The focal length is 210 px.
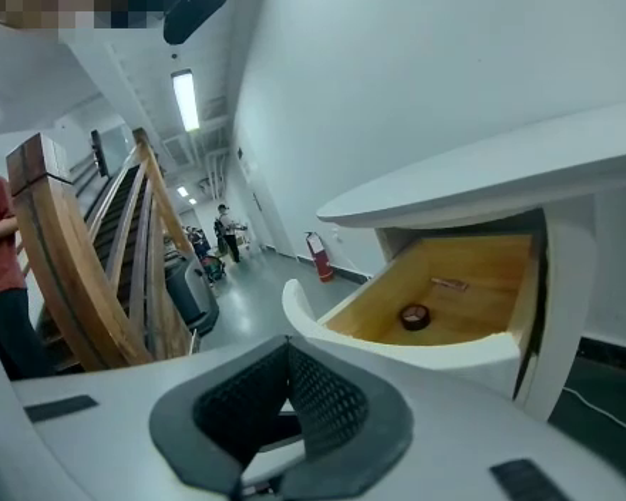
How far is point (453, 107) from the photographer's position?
535 mm

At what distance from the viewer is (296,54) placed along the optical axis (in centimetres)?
95.5

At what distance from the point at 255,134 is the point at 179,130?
143.0cm

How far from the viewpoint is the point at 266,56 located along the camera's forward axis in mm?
1170

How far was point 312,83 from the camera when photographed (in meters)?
0.997

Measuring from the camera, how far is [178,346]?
1.140 m

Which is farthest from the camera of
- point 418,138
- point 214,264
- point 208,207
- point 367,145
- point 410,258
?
point 208,207

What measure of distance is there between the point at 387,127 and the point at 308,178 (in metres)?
0.868

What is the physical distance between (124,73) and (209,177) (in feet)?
8.509

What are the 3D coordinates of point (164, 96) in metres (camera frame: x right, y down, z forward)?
(-1.663, -1.736, 1.753)

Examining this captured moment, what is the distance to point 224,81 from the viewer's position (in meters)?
2.044

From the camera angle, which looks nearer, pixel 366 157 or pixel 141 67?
pixel 366 157

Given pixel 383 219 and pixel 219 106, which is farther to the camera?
pixel 219 106

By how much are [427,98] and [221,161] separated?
388.1 cm

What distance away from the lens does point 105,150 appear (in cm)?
316.9

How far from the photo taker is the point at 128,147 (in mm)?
4071

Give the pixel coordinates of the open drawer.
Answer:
(451,295)

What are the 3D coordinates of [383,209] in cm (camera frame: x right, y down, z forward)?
(6.0, -3.4, 17.8)
